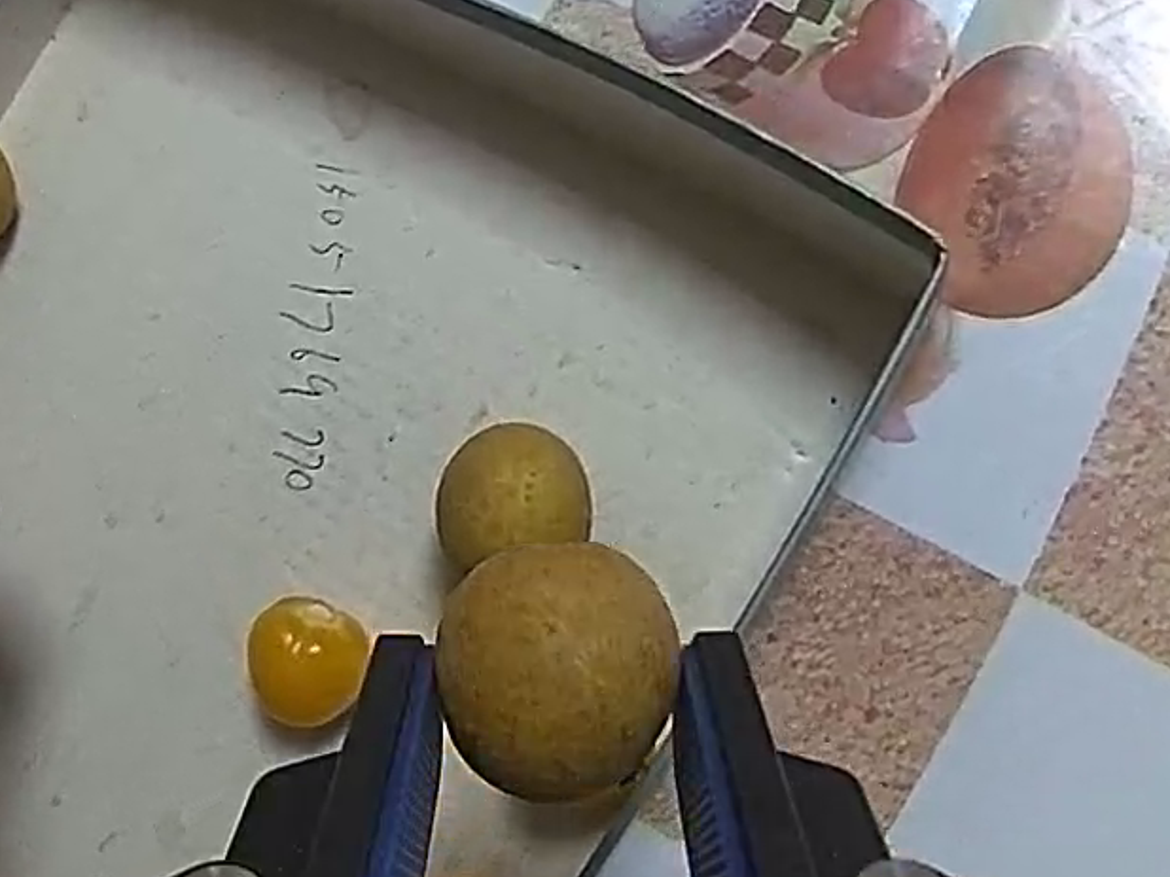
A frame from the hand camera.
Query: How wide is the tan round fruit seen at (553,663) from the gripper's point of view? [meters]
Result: 0.024 m
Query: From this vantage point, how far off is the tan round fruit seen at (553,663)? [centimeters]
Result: 11.0 cm
